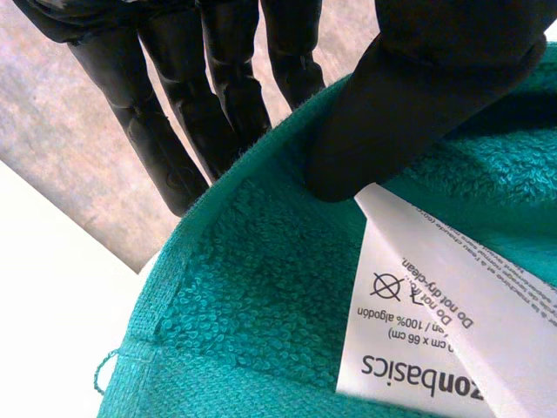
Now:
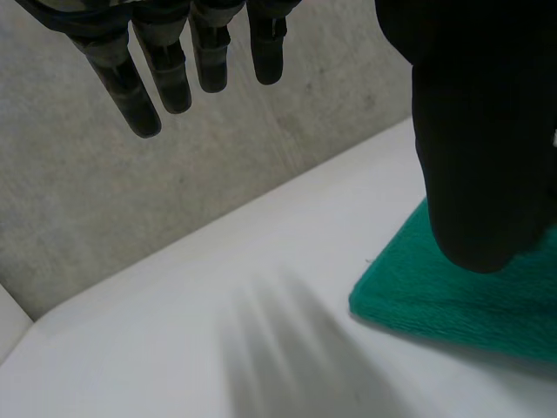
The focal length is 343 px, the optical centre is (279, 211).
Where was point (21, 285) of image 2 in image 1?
[118, 245]
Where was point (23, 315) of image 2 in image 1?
[127, 269]
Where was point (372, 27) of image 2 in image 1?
out of view
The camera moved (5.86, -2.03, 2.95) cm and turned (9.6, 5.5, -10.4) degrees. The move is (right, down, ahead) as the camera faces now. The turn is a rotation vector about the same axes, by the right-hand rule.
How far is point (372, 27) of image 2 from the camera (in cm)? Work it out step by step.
In image 1: out of view, so can't triangulate
Depth by eye ≈ 68.5 cm
